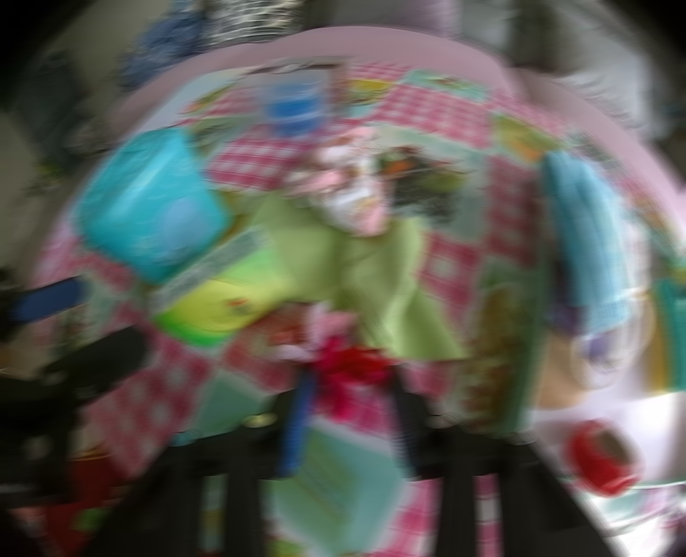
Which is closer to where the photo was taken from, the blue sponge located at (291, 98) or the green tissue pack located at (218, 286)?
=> The green tissue pack
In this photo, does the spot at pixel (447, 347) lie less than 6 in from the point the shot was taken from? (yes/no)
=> Yes
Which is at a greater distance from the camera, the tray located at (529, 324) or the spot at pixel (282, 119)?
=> The spot at pixel (282, 119)
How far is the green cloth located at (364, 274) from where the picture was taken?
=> 5.1 in
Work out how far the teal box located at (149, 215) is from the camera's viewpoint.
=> 4.0 in
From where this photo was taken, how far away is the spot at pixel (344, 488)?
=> 4.1 in
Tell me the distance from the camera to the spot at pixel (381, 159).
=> 7.4 in
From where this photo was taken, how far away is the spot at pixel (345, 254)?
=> 5.7 in
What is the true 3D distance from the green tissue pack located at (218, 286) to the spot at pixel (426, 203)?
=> 5.5 in
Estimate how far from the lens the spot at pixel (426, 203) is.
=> 6.6 in
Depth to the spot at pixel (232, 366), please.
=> 5.3 in
